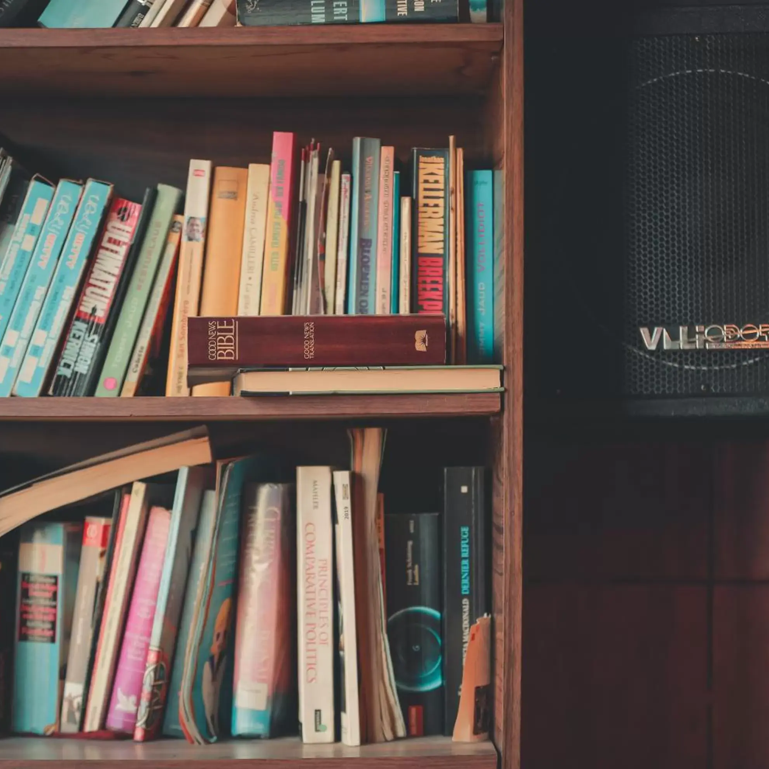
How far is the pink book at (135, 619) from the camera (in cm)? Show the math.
Opposite edges: (164, 507), (118, 732)
True size ≈ 26.4 cm
Size in the image = √((164 - 118)² + (732 - 507)²) = 230 px
Focal length ≈ 890 px
Depth = focal length · true size / size in the image = 890 · 26.4 / 230 = 102.2 cm
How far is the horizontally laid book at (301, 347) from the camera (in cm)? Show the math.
Opposite edges: (187, 350), (447, 347)
True size ≈ 27.9 cm
Size in the image = √((447 - 187)² + (350 - 347)²) = 260 px
Depth = focal length · true size / size in the image = 890 · 27.9 / 260 = 95.5 cm
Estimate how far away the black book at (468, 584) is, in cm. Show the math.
Opposite edges: (451, 466), (451, 731)
True size ≈ 30.2 cm
Size in the image = 731 - 466 = 265 px
Depth = focal length · true size / size in the image = 890 · 30.2 / 265 = 101.4 cm
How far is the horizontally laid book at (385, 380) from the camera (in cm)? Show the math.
Opposite edges: (234, 383), (503, 378)
True size ≈ 28.5 cm
Size in the image = √((503 - 234)² + (383 - 378)²) = 269 px
Depth = focal length · true size / size in the image = 890 · 28.5 / 269 = 94.3 cm
